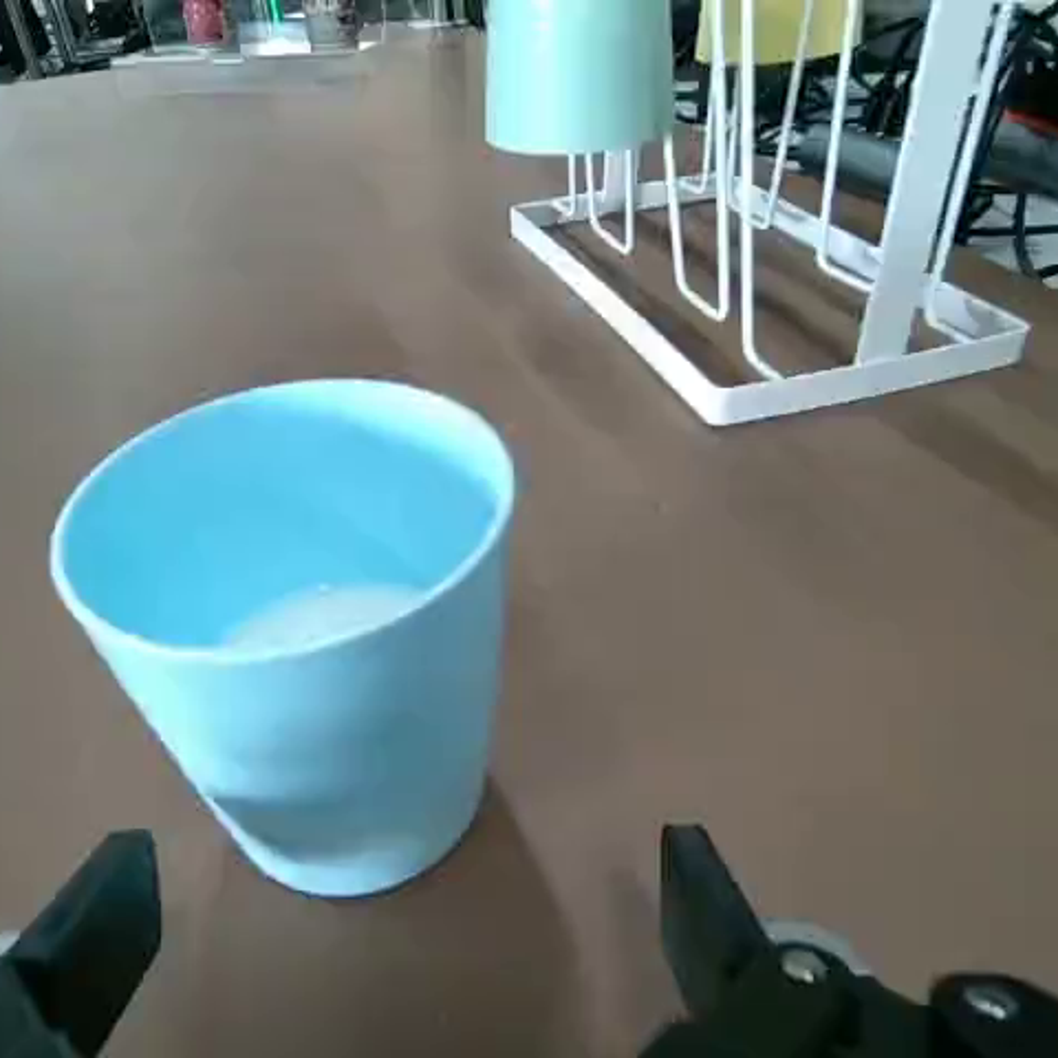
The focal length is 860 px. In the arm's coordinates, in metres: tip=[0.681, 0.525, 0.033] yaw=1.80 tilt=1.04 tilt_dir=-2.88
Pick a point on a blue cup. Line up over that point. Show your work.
Blue cup: at (281, 563)
Going straight down, the gripper lands at: (416, 831)
Error right in the picture ~ -0.028 m
Error up in the picture ~ 0.048 m
Picture right, in the arm's axes = (cos(yaw), sin(yaw)) = (cos(1.80), sin(1.80)) = (-0.227, 0.974)
Picture up, in the arm's axes = (-sin(yaw), cos(yaw)) = (-0.974, -0.227)
Move = error right * picture right + error up * picture up = -0.028 * (-0.227, 0.974) + 0.048 * (-0.974, -0.227) = (-0.040, -0.038) m
Goal = tip + move = (0.681, 0.525) + (-0.040, -0.038) = (0.641, 0.487) m
Distance to move = sqrt((-0.040)**2 + (-0.038)**2) = 0.055 m
Lined up already (within 0.02 m)? 0.055 >= 0.02, so no
